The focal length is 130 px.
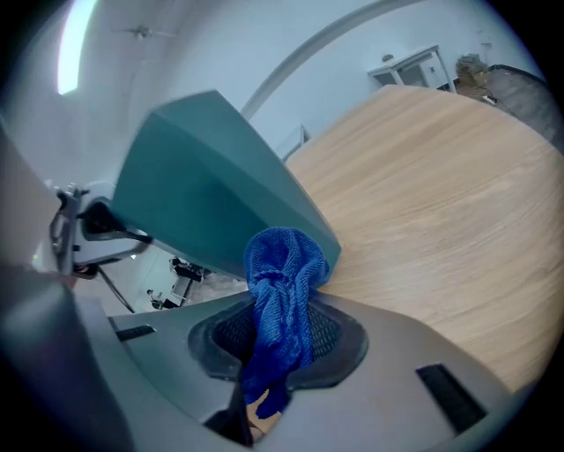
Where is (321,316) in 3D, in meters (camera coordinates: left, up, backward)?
(-0.025, -0.056, -0.070)

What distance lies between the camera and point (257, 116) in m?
1.70

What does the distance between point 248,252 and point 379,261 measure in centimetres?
18.5

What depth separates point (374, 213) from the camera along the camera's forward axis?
20.6 centimetres

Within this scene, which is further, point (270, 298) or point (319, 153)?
point (319, 153)

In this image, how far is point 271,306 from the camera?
74mm

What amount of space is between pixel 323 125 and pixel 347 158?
1.85 meters

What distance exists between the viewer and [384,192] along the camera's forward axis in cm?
20.8

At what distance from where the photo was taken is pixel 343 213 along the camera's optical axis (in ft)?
0.86

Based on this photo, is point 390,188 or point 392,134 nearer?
point 390,188

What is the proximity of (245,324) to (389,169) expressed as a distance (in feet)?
1.12

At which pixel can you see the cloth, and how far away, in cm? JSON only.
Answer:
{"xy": [283, 283], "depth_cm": 8.6}

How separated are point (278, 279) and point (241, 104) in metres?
2.30

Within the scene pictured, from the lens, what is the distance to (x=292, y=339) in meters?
0.07

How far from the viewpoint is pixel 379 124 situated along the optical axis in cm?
31.0

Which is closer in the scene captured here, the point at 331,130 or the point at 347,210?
the point at 347,210

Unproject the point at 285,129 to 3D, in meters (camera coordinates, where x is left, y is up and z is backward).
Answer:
(-0.086, 1.439, -1.789)

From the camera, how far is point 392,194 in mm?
194
